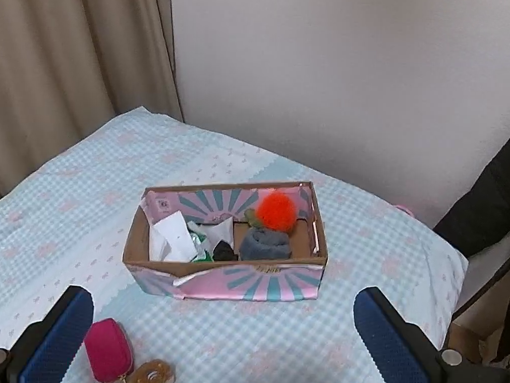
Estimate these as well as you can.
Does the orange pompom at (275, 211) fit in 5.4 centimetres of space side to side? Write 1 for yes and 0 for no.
0

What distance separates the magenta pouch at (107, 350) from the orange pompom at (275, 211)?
36.4 centimetres

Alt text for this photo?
Open box of small items on a bed

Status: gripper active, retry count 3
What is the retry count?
3 retries

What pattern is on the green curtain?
The curtain is beige and plain.

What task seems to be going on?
A gripper seems to be moving small items into or out of a box on a bed.

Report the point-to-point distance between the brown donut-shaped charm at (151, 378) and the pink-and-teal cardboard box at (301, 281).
27.4 centimetres

